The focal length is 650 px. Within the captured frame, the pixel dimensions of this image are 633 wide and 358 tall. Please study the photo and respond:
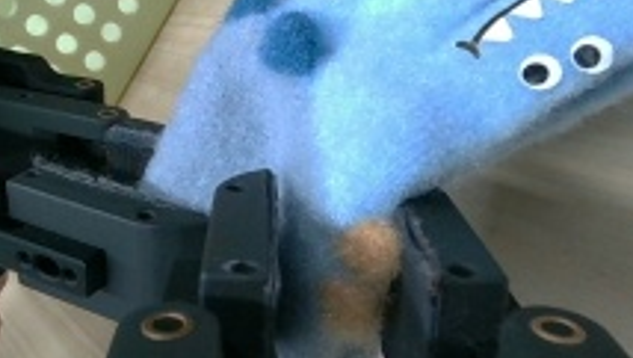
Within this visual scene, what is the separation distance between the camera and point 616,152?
15.8 centimetres

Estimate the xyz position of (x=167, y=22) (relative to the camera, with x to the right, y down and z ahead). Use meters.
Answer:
(-0.072, -0.075, 0.303)

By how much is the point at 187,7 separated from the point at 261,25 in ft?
0.658

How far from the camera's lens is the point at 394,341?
8.8 centimetres

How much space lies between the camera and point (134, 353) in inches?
2.36

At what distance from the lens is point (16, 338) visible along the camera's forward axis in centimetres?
28.4

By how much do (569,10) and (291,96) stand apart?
42 millimetres

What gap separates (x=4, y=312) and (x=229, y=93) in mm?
247

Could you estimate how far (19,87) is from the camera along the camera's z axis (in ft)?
0.562

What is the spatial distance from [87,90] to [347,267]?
0.352 feet

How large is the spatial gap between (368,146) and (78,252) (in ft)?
0.189

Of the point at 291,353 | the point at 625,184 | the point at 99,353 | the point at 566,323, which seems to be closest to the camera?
the point at 566,323

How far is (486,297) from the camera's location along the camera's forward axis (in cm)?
7.3

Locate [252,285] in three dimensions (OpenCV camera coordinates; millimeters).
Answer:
(-7, 11, 69)

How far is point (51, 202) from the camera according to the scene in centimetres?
11.4

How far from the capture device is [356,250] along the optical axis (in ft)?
0.298

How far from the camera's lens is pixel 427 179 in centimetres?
9.1

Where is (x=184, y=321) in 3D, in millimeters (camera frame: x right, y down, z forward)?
(-14, 15, 66)

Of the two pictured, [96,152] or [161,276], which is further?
[96,152]

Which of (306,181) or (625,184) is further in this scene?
(625,184)

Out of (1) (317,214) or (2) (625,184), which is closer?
(1) (317,214)

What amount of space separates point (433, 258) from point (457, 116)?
0.022 metres

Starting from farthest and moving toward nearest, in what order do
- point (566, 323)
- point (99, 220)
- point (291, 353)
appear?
1. point (99, 220)
2. point (291, 353)
3. point (566, 323)
